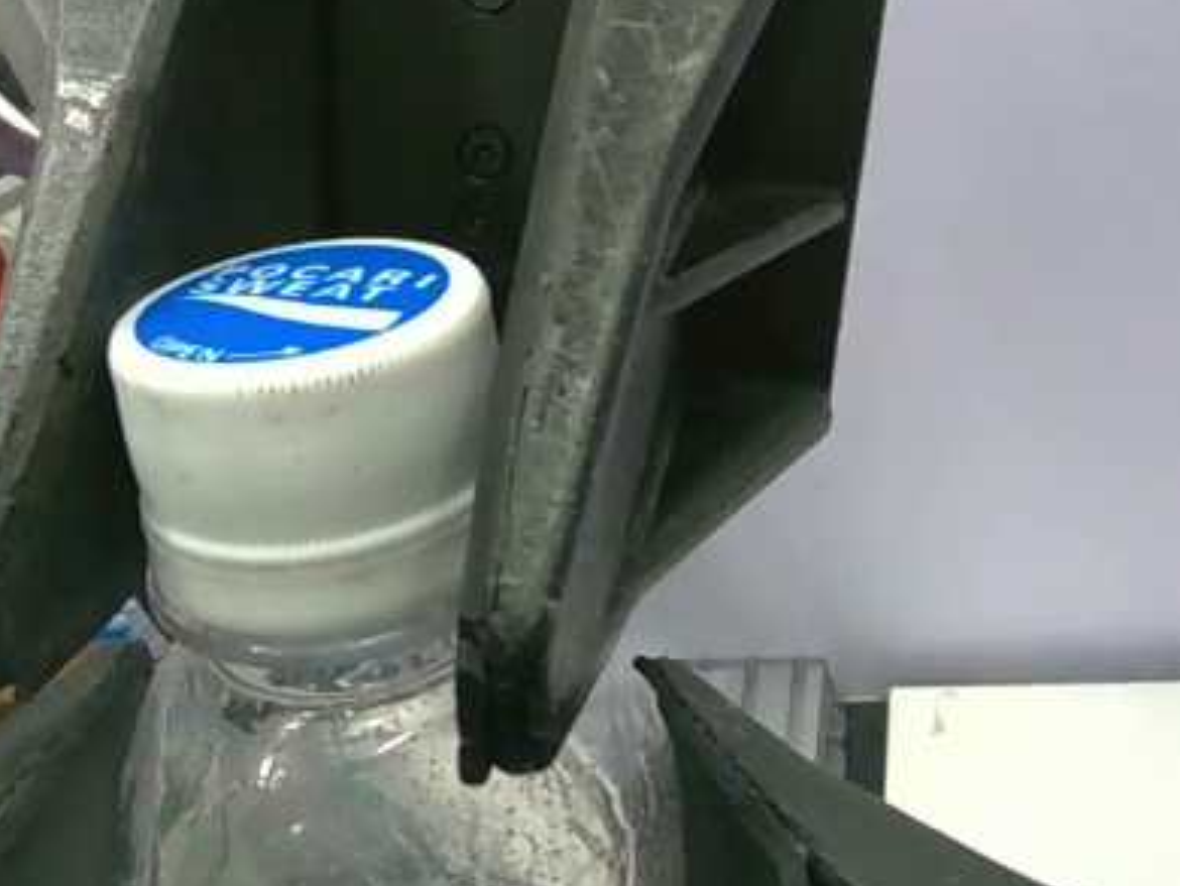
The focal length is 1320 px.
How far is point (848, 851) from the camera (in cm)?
8.8
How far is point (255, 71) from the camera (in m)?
0.131
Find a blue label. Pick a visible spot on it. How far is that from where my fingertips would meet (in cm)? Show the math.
Where the fingertips would meet: at (390, 674), depth ≈ 14.9 cm
Blue label: at (307, 300), depth ≈ 10.1 cm
Forward = object depth - fingertip depth = 10.1 - 14.9 = -4.8 cm
Right of the fingertips ≈ -0.5 cm
Down from the fingertips ≈ -3.4 cm
Straight-line distance = sqrt(forward^2 + right^2 + down^2) = sqrt((-4.8)^2 + (-0.5)^2 + (-3.4)^2) = 5.9 cm
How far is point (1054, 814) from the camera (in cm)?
69.5
